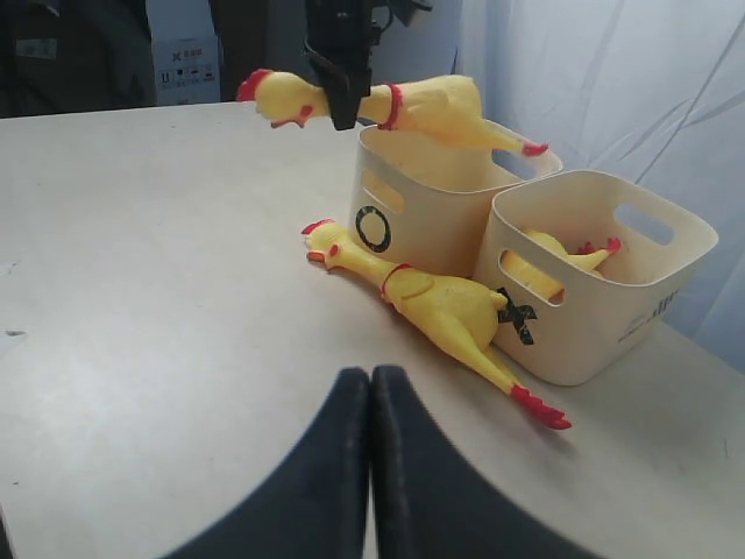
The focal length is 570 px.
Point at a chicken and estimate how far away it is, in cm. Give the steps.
Location: (454, 311)
Endpoints: (430, 338), (470, 281)
Apparent size = sqrt((470 - 430)**2 + (338 - 281)**2) = 70 px
True size ~ 7.1 cm
Distance from the camera = focal length * true size / apparent size = 570 * 7.1 / 70 = 57.8 cm
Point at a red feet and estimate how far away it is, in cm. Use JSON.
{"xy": [550, 416], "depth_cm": 49.4}
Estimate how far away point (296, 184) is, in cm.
84.8
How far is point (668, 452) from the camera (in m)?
0.54
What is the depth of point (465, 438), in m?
0.51
